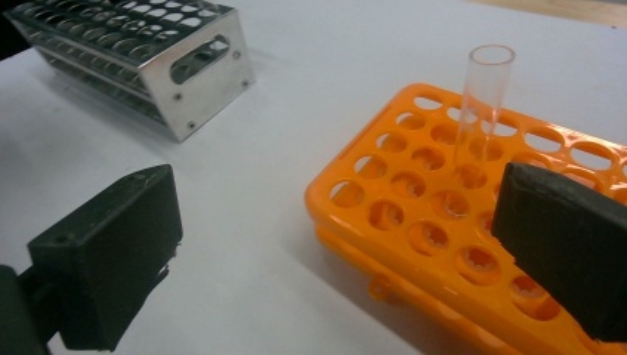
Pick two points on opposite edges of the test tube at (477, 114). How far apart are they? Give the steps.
Real span ≈ 1.5 cm
Edges: (461, 111), (497, 119)
Apparent span = √((497 − 461)² + (119 − 111)²) = 37 px
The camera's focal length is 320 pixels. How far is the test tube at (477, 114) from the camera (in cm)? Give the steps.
Distance = focal length × real span ÷ apparent span = 320 × 1.5 ÷ 37 = 13.0 cm
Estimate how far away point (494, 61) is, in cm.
11.8
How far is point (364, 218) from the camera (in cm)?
15.5
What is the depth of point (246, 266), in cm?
20.1
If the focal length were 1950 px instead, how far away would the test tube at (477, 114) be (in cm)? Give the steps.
Distance = focal length × real span ÷ apparent span = 1950 × 1.5 ÷ 37 = 79.1 cm
